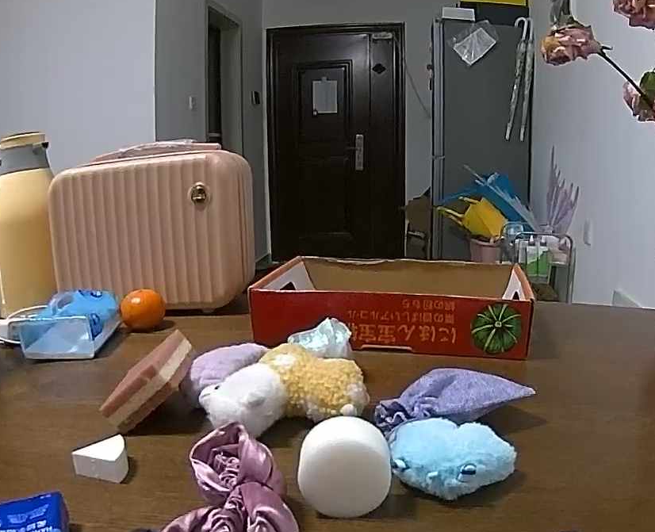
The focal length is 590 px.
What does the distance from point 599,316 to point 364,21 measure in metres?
4.593

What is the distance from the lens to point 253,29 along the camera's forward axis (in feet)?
15.584

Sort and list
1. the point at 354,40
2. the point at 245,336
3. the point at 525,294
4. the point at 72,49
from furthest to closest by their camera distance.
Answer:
the point at 354,40, the point at 72,49, the point at 245,336, the point at 525,294

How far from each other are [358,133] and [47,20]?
2.838 meters

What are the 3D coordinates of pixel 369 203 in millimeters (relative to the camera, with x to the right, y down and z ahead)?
(364, -554, 5170)

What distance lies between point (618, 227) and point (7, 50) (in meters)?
3.294

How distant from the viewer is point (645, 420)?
47.5 centimetres

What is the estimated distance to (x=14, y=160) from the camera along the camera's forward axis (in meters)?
0.882

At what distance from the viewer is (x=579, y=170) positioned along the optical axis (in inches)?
86.96

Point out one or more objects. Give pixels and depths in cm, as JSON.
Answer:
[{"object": "white foam cylinder", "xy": [345, 468], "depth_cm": 34.5}, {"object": "light blue plush toy", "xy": [456, 460], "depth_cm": 36.4}]

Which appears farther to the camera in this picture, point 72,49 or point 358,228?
point 358,228

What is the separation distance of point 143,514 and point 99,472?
0.215 ft

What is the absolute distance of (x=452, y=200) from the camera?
317.1 centimetres

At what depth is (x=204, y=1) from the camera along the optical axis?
3.612 m

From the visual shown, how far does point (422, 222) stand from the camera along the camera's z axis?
4.676 metres

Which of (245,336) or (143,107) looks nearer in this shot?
(245,336)

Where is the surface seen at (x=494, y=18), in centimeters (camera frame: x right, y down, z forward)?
(92.5, -148.5, 314.3)

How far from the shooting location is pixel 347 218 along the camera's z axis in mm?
5221
